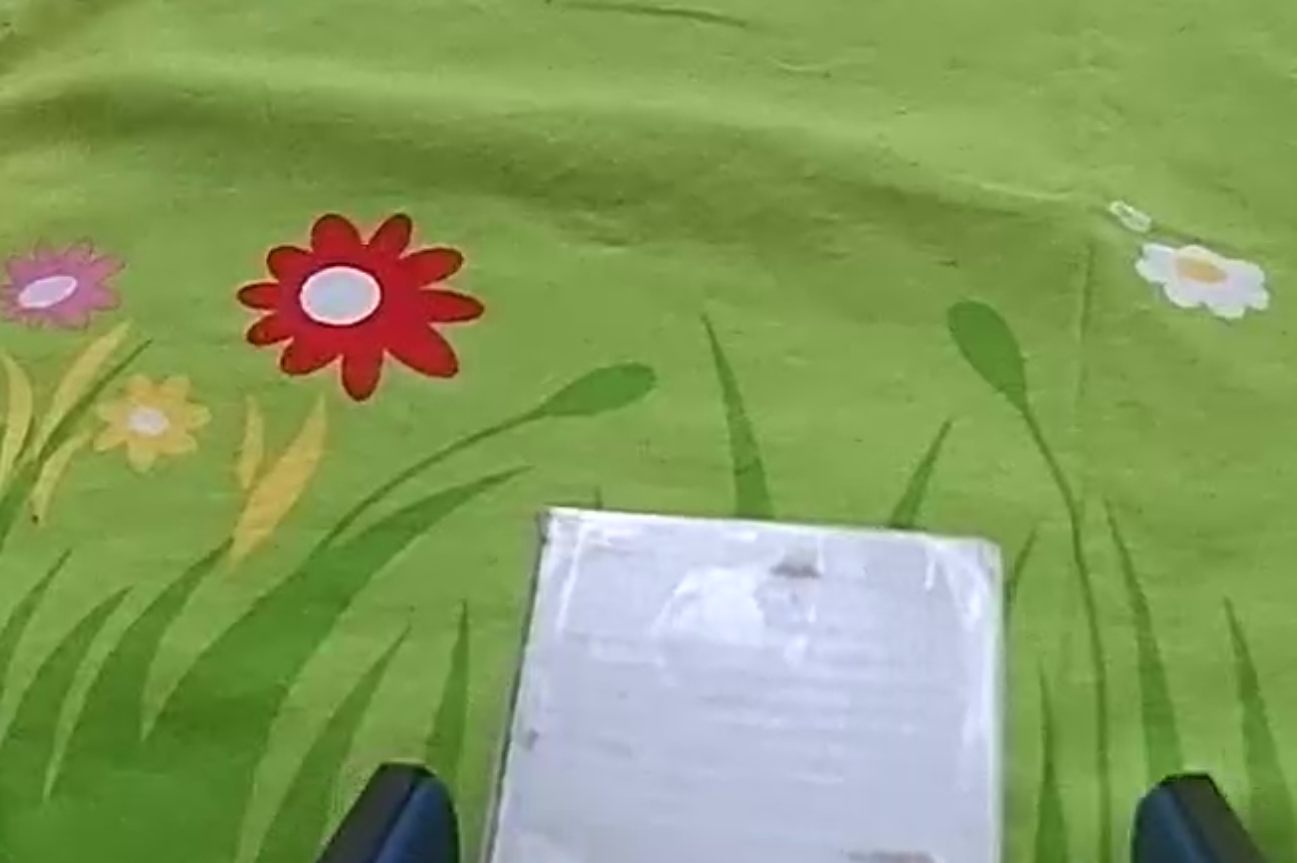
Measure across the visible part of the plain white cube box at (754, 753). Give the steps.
Actual size ≈ 4.3 cm
Opposite edges: (507, 736), (1003, 772)
Size in pixels = √((1003 - 507)² + (772 - 736)²) = 497 px
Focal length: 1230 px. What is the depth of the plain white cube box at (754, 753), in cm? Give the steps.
Distance from the camera = focal length × actual size / size in pixels = 1230 × 4.3 / 497 = 10.6 cm
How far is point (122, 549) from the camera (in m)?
0.151
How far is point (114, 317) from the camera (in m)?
0.173
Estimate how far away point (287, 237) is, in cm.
18.1
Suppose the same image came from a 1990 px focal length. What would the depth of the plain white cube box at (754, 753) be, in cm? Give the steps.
Distance from the camera = focal length × actual size / size in pixels = 1990 × 4.3 / 497 = 17.2 cm
